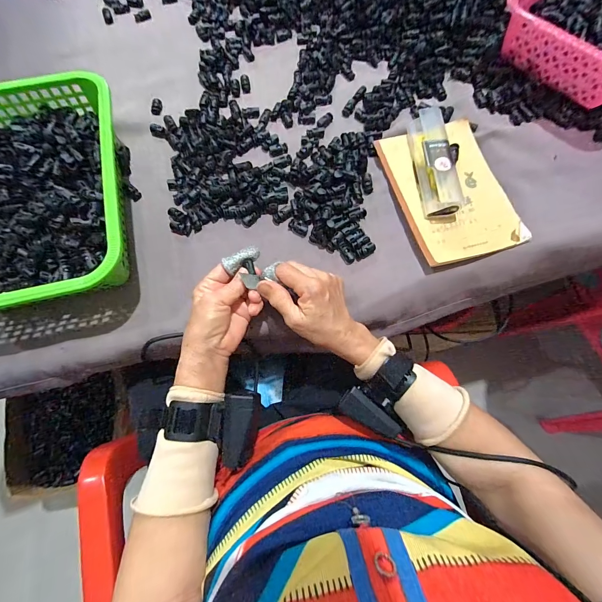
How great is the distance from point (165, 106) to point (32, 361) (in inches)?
15.86

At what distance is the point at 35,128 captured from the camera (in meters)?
0.374

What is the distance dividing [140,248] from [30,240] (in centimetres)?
10.9

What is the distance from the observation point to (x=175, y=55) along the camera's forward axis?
0.514 meters

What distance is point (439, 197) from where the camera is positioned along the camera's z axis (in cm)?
40.0

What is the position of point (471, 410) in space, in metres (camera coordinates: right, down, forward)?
(0.177, 0.114, 0.312)

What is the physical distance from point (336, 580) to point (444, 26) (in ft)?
2.289

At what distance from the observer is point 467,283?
1.390 feet

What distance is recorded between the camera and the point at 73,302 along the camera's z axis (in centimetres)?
37.1

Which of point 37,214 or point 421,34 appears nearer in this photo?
point 37,214

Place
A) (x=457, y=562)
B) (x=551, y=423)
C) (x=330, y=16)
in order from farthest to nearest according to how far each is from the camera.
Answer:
(x=551, y=423)
(x=330, y=16)
(x=457, y=562)

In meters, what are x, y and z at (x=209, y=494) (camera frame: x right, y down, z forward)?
(-0.090, 0.192, 0.300)

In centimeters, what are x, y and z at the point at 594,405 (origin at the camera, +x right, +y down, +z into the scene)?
(70.3, 25.1, 71.9)

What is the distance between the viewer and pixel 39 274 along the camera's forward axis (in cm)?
33.3

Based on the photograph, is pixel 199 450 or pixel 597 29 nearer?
pixel 199 450

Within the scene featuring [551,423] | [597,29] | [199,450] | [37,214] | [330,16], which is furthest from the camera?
[551,423]

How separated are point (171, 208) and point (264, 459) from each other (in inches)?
13.33

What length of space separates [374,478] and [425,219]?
31.9 cm

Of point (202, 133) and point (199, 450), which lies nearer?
point (199, 450)

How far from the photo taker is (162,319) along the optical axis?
0.376 m

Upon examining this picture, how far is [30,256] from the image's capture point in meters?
0.329

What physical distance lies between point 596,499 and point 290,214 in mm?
1631

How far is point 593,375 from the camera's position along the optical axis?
68.6 centimetres
